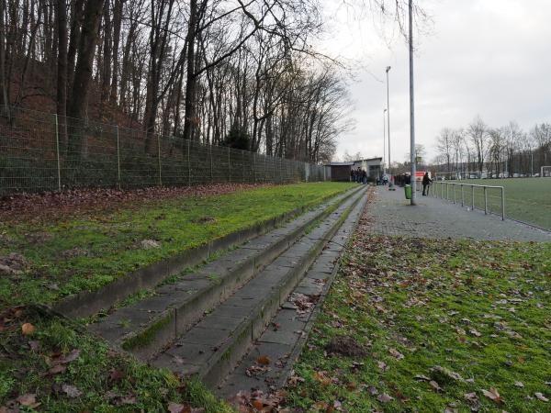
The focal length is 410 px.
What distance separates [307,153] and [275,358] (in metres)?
57.9

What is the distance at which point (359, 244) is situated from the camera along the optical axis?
30.3 ft

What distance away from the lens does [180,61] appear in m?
22.8

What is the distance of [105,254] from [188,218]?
3213mm

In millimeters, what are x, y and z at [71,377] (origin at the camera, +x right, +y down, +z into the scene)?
(-1042, 873, 2098)

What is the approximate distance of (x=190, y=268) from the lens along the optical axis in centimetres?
443

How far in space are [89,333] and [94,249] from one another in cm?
195

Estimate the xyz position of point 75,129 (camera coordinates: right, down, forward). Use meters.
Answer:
(-5.06, -1.94, 10.41)

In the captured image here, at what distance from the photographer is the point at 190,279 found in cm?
404

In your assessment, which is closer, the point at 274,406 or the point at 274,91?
the point at 274,406

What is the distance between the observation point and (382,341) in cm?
392

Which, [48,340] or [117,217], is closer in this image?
[48,340]

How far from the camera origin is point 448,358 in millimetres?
3645

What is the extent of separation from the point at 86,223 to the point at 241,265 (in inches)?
114

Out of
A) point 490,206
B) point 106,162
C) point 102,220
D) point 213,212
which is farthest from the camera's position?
point 490,206

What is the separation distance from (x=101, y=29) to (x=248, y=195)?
35.9ft

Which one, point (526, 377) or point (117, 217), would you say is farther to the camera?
point (117, 217)

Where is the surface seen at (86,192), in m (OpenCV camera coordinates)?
(-4.82, -0.36, 10.50)

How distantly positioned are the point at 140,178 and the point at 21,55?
499 inches

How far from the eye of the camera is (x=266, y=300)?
4.02 metres

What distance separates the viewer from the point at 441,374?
332 cm

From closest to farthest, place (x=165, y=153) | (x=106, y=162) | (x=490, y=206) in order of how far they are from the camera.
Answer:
(x=106, y=162)
(x=165, y=153)
(x=490, y=206)

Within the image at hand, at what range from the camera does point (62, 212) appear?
7488mm
